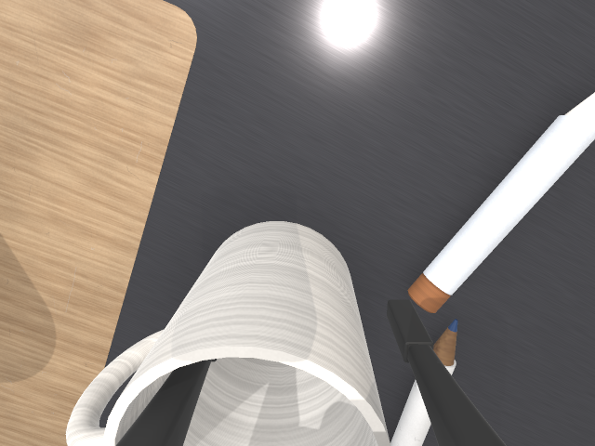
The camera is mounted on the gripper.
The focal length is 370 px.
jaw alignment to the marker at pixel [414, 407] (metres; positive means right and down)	0.056, 0.073
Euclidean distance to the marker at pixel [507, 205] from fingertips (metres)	0.095
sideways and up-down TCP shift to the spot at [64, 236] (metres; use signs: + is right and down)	-0.123, -0.016
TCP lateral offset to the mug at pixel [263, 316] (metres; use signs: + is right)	-0.012
